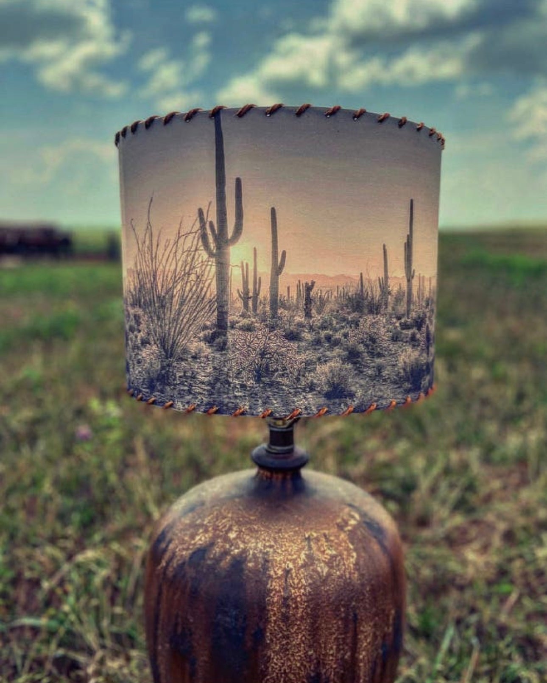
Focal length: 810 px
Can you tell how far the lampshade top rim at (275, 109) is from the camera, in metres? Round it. 0.74m.
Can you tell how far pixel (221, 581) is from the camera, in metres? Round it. 0.89m.
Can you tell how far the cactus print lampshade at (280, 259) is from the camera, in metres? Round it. 0.75m.
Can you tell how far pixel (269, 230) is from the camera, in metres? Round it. 0.75m.
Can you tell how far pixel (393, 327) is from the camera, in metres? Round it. 0.80m.
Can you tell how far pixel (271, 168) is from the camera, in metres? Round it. 0.74m.
